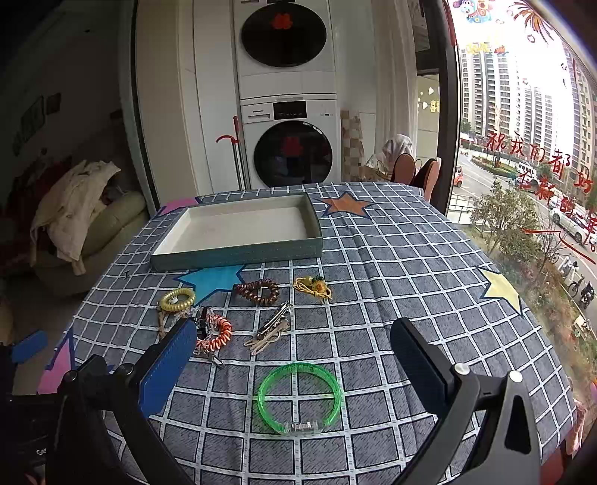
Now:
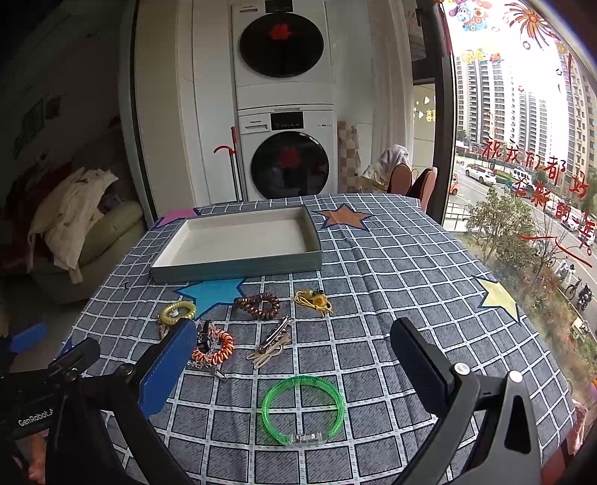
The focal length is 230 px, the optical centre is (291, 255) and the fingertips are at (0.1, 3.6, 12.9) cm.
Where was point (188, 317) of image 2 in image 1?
[187, 305]
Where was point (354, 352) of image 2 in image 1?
[353, 339]
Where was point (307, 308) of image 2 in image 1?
[306, 295]
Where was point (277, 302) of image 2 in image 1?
[276, 289]
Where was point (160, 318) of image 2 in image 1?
[160, 305]
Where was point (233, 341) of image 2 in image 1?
[231, 327]
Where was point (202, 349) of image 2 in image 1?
[200, 336]
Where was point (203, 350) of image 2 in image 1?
[201, 337]
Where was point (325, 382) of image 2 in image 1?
[323, 370]
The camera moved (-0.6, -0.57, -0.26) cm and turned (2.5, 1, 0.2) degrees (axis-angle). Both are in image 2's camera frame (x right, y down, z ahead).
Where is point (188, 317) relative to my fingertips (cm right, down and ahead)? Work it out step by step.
Match in image 1: (187, 305)
Lens distortion: too large to triangulate
Depth ≈ 27.7 cm
Right of the camera ≈ -13.8 cm
Down from the camera ≈ 8.3 cm
From the fingertips = (right, down, depth) - fingertips = (-13.8, 8.3, 27.7) - (0.1, 3.6, 12.9) = (-13.9, 4.7, 14.8) cm
Between the fingers? no
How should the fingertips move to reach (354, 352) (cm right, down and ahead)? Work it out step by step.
Match in image 1: (353, 339)
Lens distortion: small
With the camera's turn undone = (353, 339) rotated by (-2.5, -1, -0.2) degrees = (350, 350)
Parallax in x = 350 - 354 = -4 px, too small to triangulate
Depth ≈ 23.3 cm
Right of the camera ≈ 7.0 cm
Down from the camera ≈ 10.8 cm
From the fingertips = (right, down, depth) - fingertips = (7.0, 10.8, 23.3) - (0.1, 3.6, 12.9) = (6.9, 7.2, 10.4) cm
Between the fingers? no
